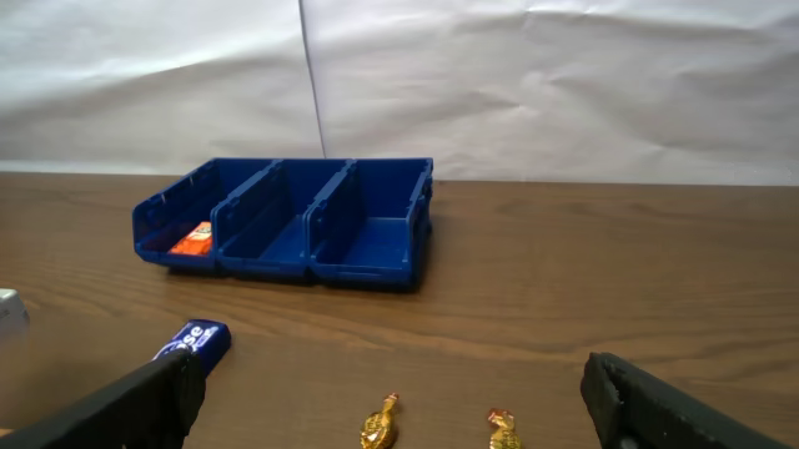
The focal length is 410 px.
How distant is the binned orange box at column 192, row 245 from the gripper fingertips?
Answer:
Looks like 407 mm.
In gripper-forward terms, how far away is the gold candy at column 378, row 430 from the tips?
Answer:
The gold candy at column 378, row 430 is 92 mm ahead.
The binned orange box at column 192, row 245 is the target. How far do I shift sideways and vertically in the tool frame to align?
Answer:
Go 227 mm left and 151 mm down.
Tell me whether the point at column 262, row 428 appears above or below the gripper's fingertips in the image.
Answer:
The point at column 262, row 428 appears below the gripper's fingertips in the image.
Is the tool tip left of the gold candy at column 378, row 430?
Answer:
No.
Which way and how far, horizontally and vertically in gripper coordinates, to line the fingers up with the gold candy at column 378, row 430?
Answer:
It's 14 mm left and 160 mm down.
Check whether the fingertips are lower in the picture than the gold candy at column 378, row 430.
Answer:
No.
